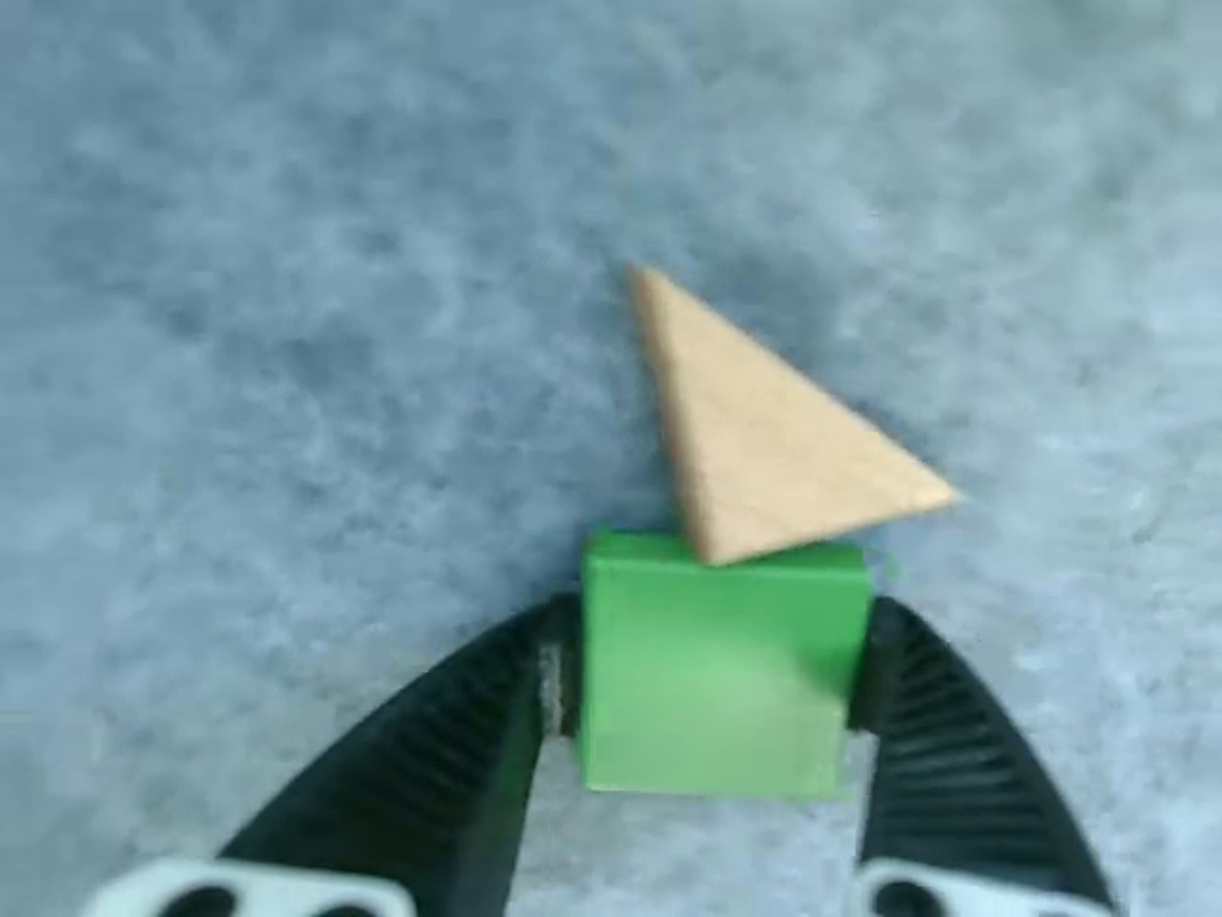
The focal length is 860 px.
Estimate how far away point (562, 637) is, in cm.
11.0
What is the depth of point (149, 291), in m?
0.099
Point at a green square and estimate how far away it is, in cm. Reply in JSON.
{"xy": [711, 688], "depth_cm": 10.6}
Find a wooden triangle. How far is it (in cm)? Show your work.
Position in the image: (766, 432)
Endpoints: (685, 534), (801, 375)
Span in pixels = √((801 - 685)² + (534 - 375)²) = 197 px
Real span ≈ 2.4 cm
Distance = focal length × real span / span in pixels = 860 × 2.4 / 197 = 10.5 cm
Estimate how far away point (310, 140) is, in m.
0.095
